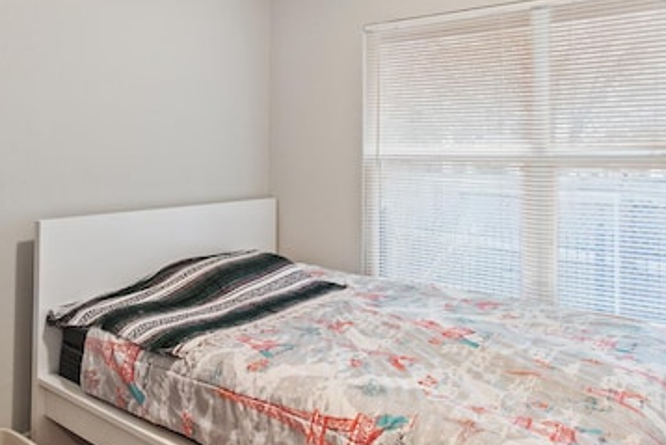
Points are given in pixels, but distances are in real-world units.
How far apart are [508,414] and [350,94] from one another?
6.93ft

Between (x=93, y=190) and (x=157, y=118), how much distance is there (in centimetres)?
52

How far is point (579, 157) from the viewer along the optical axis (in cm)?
273

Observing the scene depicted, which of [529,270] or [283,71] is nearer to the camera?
[529,270]

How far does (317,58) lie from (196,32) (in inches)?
29.7

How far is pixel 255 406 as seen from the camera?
1.62 m

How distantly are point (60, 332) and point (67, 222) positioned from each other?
0.44 m

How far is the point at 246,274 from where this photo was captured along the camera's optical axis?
2651mm

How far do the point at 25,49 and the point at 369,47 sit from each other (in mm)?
1825

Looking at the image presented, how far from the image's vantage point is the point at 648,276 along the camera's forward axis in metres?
2.67

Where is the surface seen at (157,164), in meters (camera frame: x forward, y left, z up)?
(2.77, 0.90, 0.29)

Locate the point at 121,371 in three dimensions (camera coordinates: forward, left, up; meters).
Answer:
(1.91, 0.73, -0.51)

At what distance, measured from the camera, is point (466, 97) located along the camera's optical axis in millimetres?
2956

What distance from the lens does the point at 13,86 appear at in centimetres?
207

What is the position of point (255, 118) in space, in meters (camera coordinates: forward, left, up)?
(3.42, 0.48, 0.64)

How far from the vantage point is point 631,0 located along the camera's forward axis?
2.58 meters

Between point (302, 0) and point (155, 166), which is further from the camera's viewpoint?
point (302, 0)

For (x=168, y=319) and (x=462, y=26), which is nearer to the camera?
(x=168, y=319)

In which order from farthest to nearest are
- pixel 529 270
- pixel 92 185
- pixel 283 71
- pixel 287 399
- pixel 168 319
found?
pixel 283 71 → pixel 529 270 → pixel 92 185 → pixel 168 319 → pixel 287 399

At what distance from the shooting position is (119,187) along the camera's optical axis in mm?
2571

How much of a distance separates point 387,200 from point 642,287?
1.19m

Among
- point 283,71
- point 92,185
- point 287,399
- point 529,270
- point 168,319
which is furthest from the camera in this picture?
point 283,71

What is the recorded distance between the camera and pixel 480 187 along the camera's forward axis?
297 centimetres
